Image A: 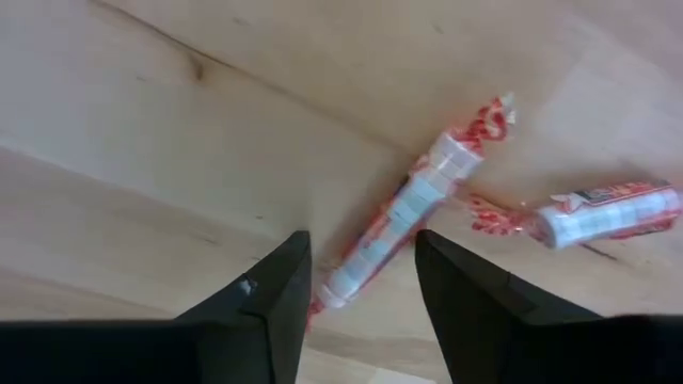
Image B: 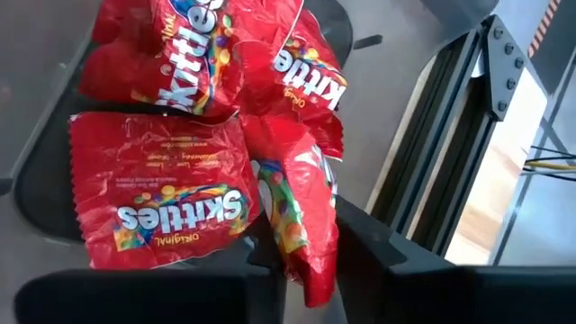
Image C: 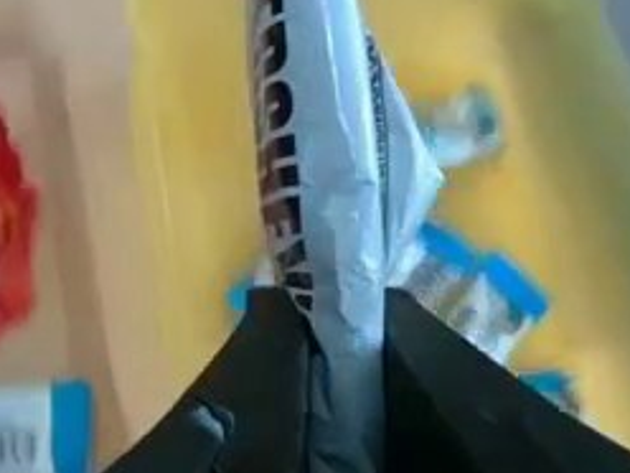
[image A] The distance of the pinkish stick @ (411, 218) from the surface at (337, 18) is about 5.3 centimetres.
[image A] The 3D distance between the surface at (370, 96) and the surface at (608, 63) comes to 5.9 centimetres.
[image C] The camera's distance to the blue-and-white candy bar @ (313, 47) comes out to 9.1 centimetres.
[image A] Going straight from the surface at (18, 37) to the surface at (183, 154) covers 4.2 centimetres.
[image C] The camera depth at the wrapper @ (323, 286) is 9.0 centimetres.
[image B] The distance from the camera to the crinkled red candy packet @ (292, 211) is 7.3 centimetres.
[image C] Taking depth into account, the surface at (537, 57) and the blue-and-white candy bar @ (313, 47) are 30.2 centimetres apart.
